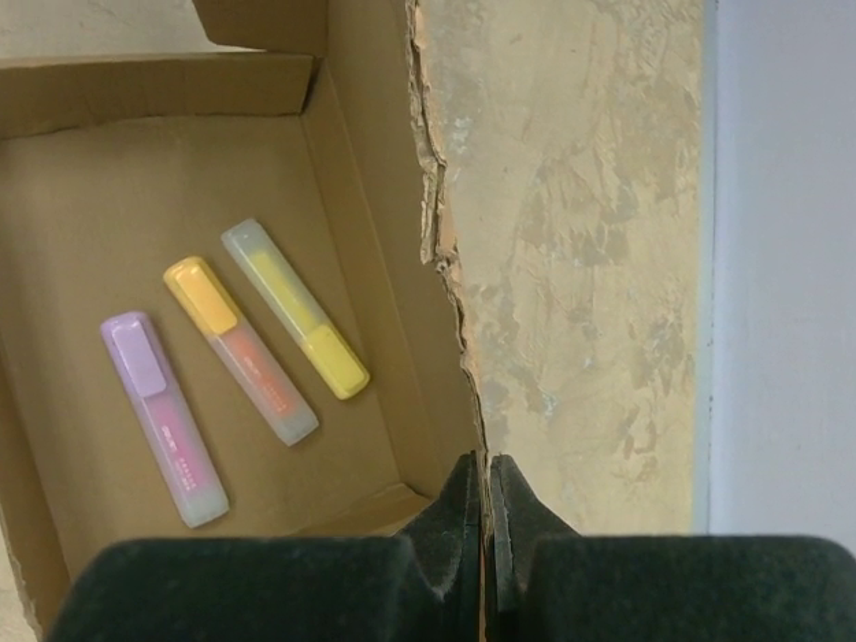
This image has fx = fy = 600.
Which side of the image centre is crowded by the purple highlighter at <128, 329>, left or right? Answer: left
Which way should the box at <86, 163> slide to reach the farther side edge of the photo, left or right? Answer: right
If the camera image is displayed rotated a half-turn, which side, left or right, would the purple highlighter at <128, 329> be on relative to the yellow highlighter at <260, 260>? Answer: right
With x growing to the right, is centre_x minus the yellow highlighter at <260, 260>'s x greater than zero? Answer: yes
